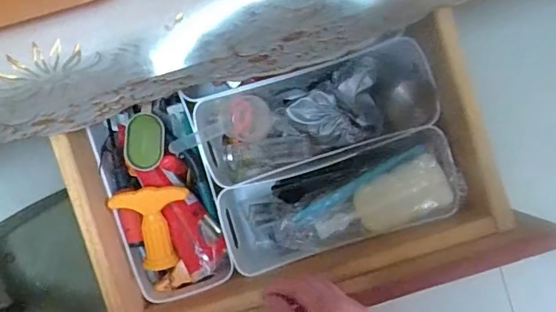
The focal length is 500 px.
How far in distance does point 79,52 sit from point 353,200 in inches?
11.63

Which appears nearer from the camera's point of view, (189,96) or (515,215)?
(515,215)

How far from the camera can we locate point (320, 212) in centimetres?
48.8

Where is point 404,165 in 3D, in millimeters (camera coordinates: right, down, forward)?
(120, 9, 473)

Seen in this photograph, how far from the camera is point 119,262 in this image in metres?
0.478

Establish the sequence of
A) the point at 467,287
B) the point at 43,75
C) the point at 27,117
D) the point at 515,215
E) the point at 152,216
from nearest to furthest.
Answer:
the point at 43,75, the point at 27,117, the point at 515,215, the point at 152,216, the point at 467,287

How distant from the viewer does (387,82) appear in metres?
0.511

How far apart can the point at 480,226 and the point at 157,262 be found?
308 mm

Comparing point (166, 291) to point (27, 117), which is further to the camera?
point (166, 291)

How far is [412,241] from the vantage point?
470mm

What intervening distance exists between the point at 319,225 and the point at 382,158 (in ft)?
0.295

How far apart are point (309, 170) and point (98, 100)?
22.0 cm

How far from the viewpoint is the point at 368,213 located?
47.8 cm

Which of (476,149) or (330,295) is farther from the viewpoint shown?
(476,149)

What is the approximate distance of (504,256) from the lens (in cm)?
42.4

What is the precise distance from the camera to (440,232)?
1.534 feet

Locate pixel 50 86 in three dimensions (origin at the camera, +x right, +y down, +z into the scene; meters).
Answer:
(-0.136, -0.042, 0.297)

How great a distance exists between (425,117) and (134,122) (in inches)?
11.40

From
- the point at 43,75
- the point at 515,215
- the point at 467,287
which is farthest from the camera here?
the point at 467,287

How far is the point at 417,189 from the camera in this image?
1.507 feet

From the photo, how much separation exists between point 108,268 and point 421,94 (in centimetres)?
34.3

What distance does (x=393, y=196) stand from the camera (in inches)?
18.44

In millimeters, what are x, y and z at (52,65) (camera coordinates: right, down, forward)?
(-123, -49, 271)
